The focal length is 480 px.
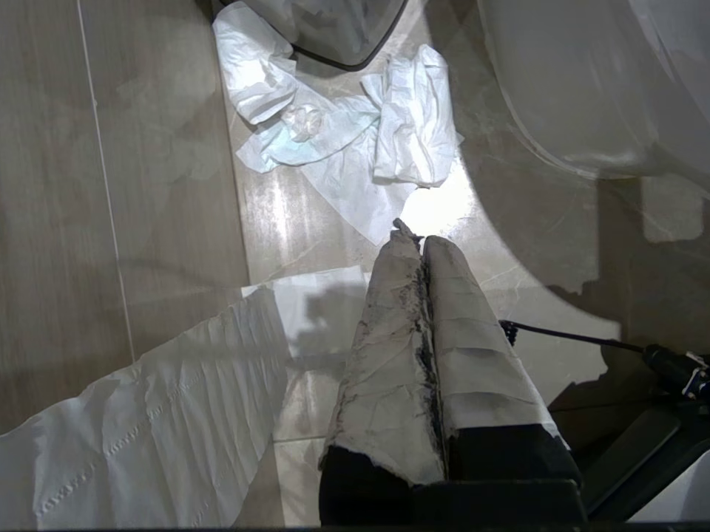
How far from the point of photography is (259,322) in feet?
1.428

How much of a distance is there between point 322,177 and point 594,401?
17.28 inches

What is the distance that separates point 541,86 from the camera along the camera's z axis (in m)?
0.500

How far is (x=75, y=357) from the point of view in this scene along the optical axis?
310 millimetres

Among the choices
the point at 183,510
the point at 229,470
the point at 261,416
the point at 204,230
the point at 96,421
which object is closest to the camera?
the point at 96,421

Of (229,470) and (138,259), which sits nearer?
(229,470)

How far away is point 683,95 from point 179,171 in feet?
1.396

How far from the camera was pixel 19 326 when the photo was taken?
268mm

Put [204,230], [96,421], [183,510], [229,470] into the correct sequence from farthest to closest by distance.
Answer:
[204,230] → [229,470] → [183,510] → [96,421]

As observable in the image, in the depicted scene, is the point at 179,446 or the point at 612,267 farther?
the point at 612,267

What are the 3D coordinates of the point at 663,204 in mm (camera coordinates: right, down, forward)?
(372, -74, 557)

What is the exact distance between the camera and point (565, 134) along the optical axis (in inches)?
20.45

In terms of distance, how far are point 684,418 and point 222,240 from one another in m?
0.497

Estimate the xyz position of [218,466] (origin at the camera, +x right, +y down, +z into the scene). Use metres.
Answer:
(-0.071, 0.105, 0.252)

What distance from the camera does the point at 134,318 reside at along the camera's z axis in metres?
0.385

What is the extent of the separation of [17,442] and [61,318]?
20.5 centimetres

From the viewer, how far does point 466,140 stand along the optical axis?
0.578 m

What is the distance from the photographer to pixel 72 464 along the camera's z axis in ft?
0.466

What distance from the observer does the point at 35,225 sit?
0.288 meters

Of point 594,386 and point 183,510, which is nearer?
point 183,510

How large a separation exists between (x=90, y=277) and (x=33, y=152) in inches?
3.47

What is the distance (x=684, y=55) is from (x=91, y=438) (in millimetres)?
289

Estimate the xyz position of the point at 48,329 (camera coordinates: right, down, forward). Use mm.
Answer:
(-181, 38, 290)
